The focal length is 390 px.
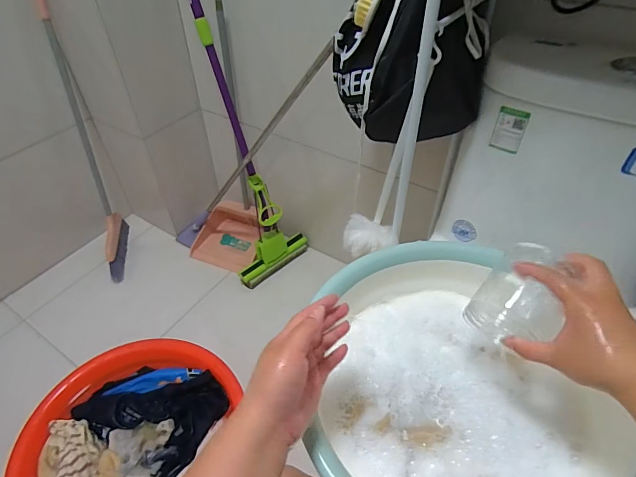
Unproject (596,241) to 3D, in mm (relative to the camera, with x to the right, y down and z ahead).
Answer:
(469, 8, 692)

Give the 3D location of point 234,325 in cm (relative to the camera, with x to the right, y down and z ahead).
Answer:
(-27.4, 28.4, 123.6)

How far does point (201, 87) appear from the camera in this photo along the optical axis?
1.353 metres

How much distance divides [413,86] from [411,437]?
482mm

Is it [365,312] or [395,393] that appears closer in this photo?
[395,393]

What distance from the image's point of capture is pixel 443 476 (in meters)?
0.416

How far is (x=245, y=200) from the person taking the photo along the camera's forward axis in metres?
1.434

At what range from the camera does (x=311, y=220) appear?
1392 millimetres

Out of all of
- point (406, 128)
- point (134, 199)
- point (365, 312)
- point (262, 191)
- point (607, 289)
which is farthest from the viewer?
point (134, 199)

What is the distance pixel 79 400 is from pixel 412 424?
77.4cm

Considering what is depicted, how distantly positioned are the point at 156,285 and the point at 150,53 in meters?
0.738

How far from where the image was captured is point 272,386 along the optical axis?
0.305 meters

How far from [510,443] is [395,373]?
0.145 metres

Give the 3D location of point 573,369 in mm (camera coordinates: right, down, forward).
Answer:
(228, 119, 355)

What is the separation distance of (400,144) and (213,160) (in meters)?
0.996

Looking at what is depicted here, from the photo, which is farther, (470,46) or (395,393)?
(470,46)

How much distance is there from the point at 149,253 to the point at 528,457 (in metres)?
1.308

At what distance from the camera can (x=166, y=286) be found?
136.0cm

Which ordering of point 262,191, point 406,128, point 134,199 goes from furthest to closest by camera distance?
point 134,199
point 262,191
point 406,128

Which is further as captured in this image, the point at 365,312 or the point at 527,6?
the point at 527,6

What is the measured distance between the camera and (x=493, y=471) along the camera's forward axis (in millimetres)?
420

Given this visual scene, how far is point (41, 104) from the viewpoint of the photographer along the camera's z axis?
1.271m

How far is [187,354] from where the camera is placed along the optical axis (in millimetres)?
915
